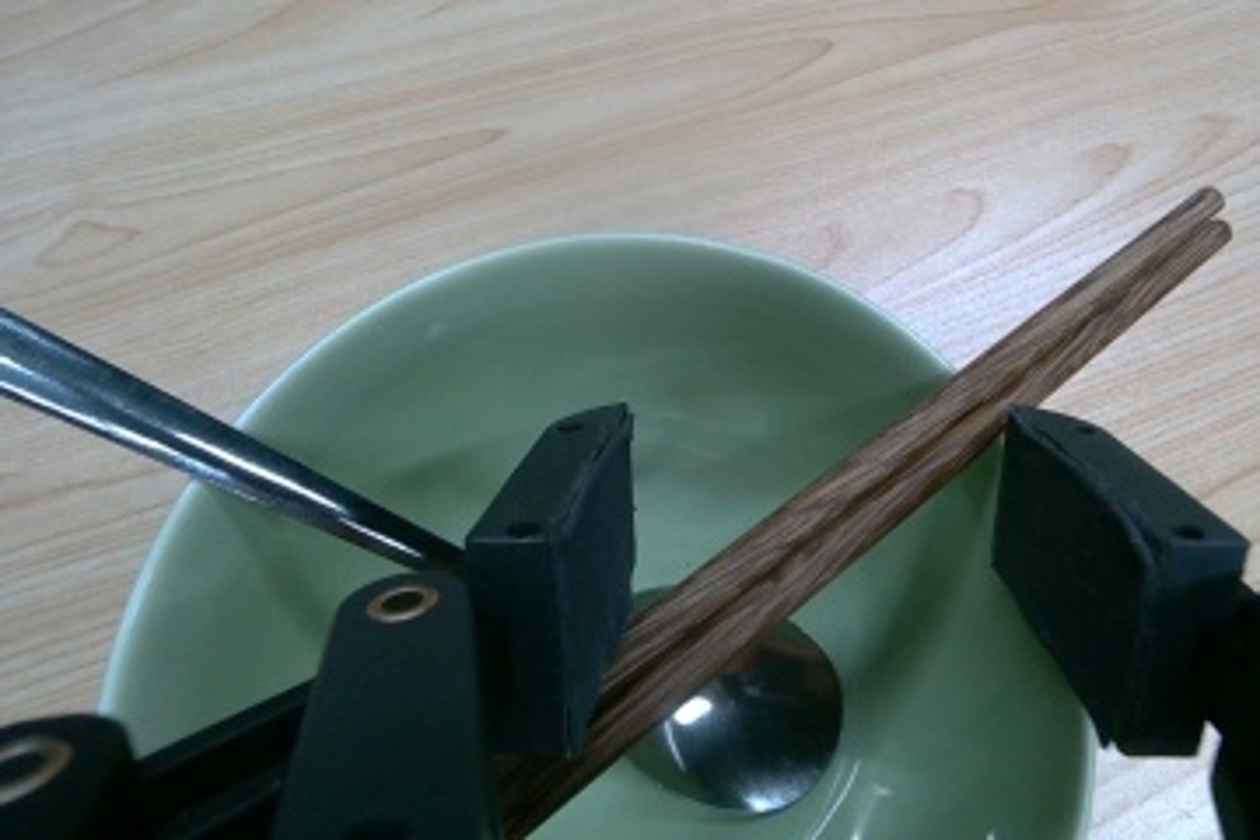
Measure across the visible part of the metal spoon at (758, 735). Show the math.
Physical size ≈ 3.4 cm
Edges: (689, 797), (833, 670)
Size in pixels = √((833 - 689)² + (797 - 670)²) = 192 px
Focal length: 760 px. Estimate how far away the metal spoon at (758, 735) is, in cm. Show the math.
Depth = focal length × physical size / size in pixels = 760 × 3.4 / 192 = 13.5 cm
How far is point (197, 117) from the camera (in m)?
0.197
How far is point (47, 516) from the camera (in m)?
0.160
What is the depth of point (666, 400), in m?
0.140
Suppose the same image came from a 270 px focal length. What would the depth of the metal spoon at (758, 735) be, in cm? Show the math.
Depth = focal length × physical size / size in pixels = 270 × 3.4 / 192 = 4.8 cm
